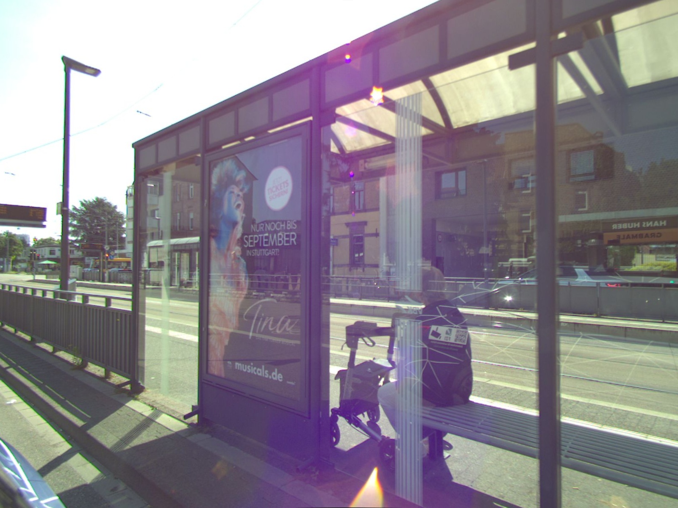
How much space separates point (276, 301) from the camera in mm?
17204

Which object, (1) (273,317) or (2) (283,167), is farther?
(1) (273,317)

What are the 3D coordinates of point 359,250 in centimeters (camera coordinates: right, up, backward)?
(12, 2, -241)

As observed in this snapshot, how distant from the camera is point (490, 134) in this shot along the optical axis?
379 centimetres

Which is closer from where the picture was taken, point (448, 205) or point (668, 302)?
point (448, 205)

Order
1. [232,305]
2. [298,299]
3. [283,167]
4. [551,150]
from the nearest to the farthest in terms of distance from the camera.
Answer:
[551,150] < [283,167] < [298,299] < [232,305]

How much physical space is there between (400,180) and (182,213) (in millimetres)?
49934

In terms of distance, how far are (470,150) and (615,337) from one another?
759 centimetres

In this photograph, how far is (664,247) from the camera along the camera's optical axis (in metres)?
30.0

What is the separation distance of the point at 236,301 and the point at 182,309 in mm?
2888

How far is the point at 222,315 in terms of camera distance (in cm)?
1416

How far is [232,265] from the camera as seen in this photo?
3.28 meters

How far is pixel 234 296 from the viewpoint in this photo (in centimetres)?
1944

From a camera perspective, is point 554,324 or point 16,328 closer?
point 16,328

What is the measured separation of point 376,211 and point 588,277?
12686mm

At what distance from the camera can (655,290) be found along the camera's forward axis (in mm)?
10379

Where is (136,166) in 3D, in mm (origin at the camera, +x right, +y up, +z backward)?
(-2100, 890, -4458)

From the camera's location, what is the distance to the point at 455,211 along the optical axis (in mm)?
2142

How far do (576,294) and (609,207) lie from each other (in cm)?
1018

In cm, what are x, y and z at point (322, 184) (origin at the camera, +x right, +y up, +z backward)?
(-10, 42, -263)

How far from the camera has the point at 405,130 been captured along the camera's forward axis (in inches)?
86.7

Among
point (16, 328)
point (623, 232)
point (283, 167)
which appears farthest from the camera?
point (623, 232)

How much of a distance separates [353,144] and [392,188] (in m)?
0.35
